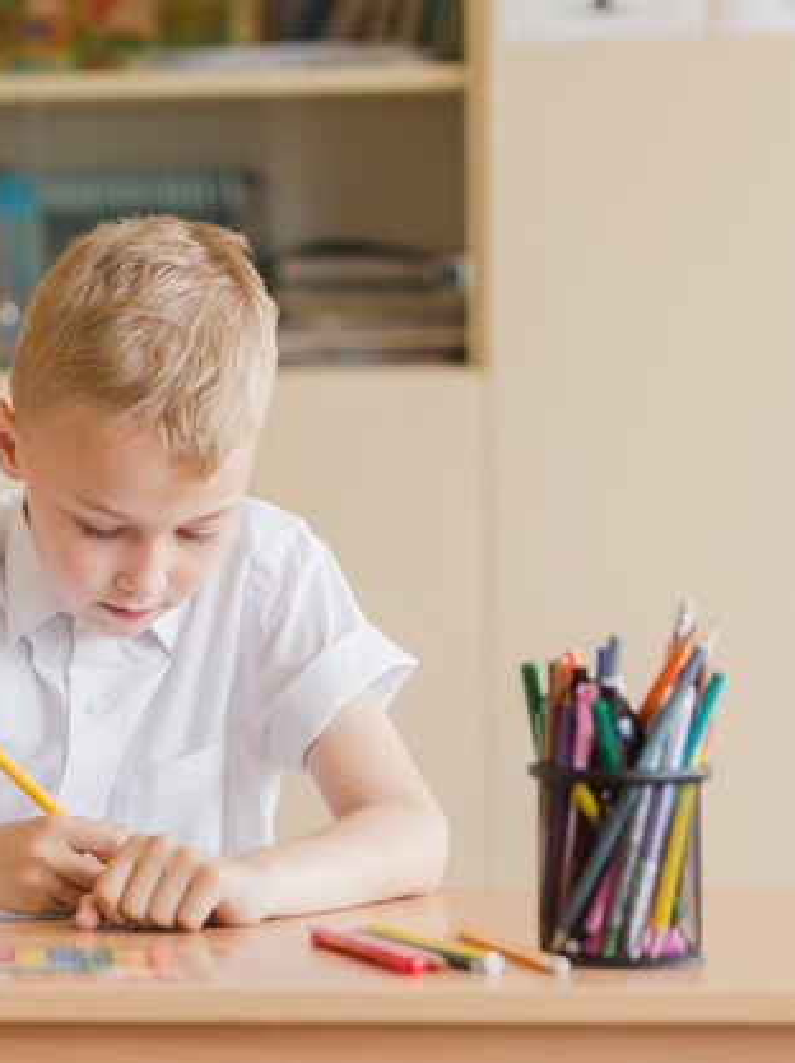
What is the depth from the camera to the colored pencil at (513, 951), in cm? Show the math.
Edges: (454, 936), (572, 971)
Physical size parallel to the image plane: about 6.4 cm
Apparent size = sqrt((572 - 454)^2 + (971 - 936)^2) = 123 px
Focal length: about 3880 px
Depth = focal length * physical size / apparent size = 3880 * 6.4 / 123 = 201.9 cm
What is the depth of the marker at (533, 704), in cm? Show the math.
Edges: (527, 661), (542, 757)
Physical size parallel to the image plane: about 5.2 cm
Apparent size = sqrt((542 - 527)^2 + (757 - 661)^2) = 97 px
Depth = focal length * physical size / apparent size = 3880 * 5.2 / 97 = 208.0 cm
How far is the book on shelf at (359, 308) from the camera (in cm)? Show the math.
Edges: (276, 300), (469, 300)
Physical size parallel to the image plane: about 20.3 cm
Apparent size = 469 - 276 = 193 px
Depth = focal length * physical size / apparent size = 3880 * 20.3 / 193 = 408.1 cm
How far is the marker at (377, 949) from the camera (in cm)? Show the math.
Edges: (309, 933), (438, 971)
Physical size parallel to the image plane: about 7.0 cm
Apparent size = sqrt((438 - 309)^2 + (971 - 933)^2) = 134 px
Depth = focal length * physical size / apparent size = 3880 * 7.0 / 134 = 202.7 cm
